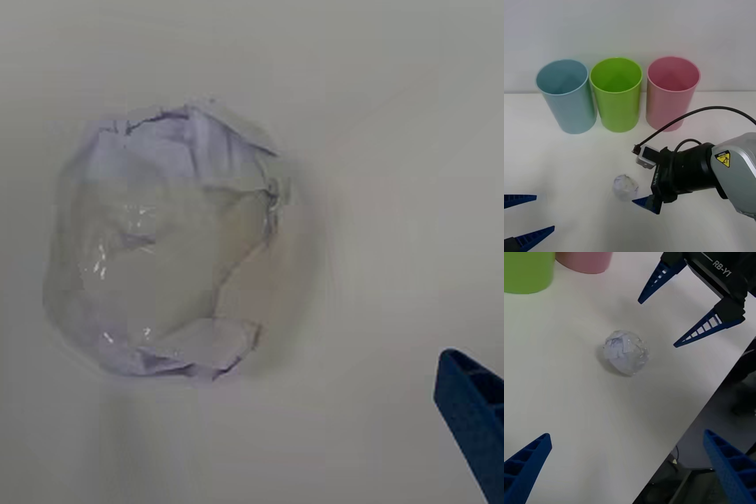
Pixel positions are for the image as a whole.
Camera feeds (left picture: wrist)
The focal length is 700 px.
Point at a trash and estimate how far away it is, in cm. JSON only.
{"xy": [167, 239], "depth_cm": 17.1}
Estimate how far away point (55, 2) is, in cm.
27.1
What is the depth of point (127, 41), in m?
0.26
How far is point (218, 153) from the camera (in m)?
0.18
